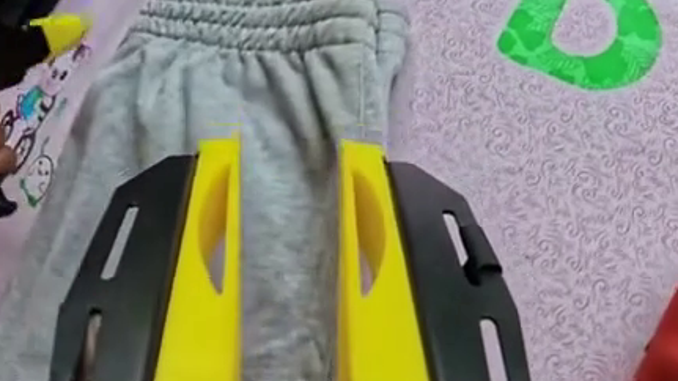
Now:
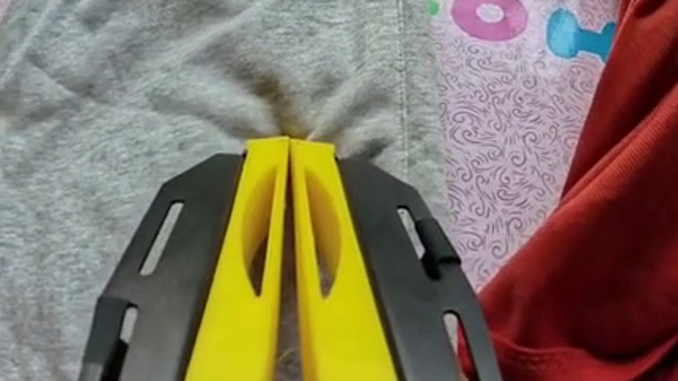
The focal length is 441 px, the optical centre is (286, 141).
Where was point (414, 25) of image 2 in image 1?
out of view
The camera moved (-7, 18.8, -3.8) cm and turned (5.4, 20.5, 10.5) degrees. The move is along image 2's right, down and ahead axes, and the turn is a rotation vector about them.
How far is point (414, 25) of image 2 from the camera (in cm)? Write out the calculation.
In image 1: out of view, so can't triangulate
Estimated depth: about 18.2 cm
